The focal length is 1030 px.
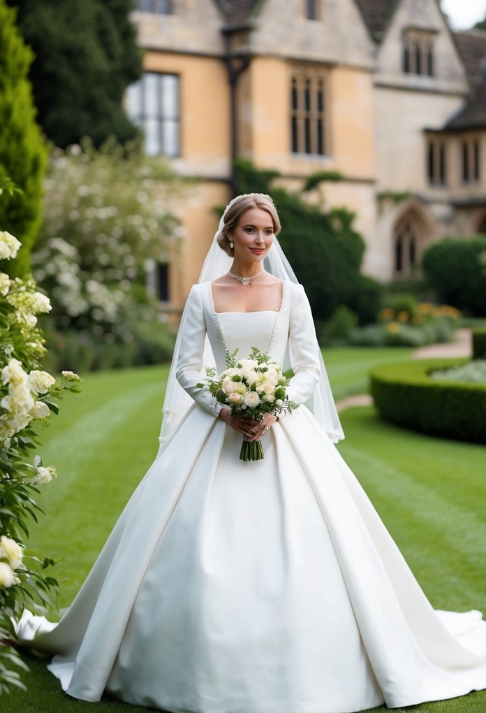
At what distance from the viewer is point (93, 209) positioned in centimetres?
1854

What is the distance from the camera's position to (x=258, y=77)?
23.6 meters

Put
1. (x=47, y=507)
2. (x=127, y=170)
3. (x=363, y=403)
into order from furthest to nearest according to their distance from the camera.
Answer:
1. (x=127, y=170)
2. (x=363, y=403)
3. (x=47, y=507)

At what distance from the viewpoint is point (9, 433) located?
11.3 ft

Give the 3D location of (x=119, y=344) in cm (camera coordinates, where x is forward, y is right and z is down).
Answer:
(1835, -221, -21)

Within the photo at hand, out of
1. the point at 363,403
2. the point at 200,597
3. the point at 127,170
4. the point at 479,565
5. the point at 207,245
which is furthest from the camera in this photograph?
the point at 207,245

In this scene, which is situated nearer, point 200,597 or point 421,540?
point 200,597

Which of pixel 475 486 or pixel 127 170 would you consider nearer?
pixel 475 486

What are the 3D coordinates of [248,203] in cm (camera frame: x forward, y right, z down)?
(459, 2, -68)

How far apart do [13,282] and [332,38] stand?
2235cm

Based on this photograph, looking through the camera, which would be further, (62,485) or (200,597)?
(62,485)

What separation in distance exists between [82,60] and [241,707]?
57.6 ft

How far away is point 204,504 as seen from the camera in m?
4.11

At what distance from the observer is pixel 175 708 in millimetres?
3953

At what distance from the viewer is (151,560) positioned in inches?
162

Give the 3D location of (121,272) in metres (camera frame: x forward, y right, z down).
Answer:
(19.22, -2.26, -1.57)

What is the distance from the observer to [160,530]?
13.6ft

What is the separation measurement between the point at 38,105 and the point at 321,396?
54.5ft

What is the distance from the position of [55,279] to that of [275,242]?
13222mm

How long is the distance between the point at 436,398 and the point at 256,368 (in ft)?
23.7

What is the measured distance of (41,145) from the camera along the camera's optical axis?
12.0m

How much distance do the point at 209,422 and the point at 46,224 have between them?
47.9 ft

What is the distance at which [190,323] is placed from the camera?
461cm
